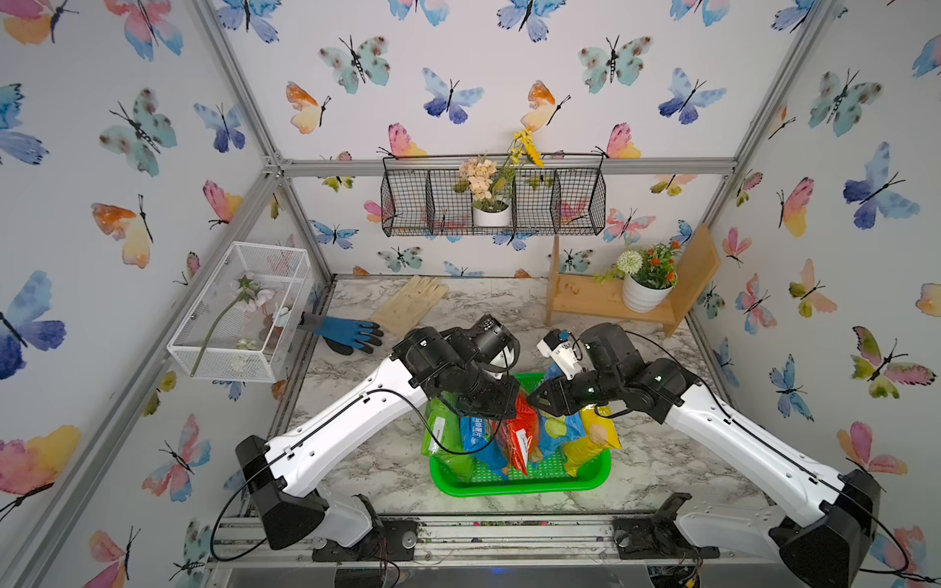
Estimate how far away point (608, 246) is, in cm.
115.5
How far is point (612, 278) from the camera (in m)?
0.994
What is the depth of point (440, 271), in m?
1.251
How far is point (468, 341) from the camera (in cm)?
51.7
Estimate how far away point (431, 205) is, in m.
1.017
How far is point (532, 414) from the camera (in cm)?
69.9
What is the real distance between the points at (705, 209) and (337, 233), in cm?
110.1
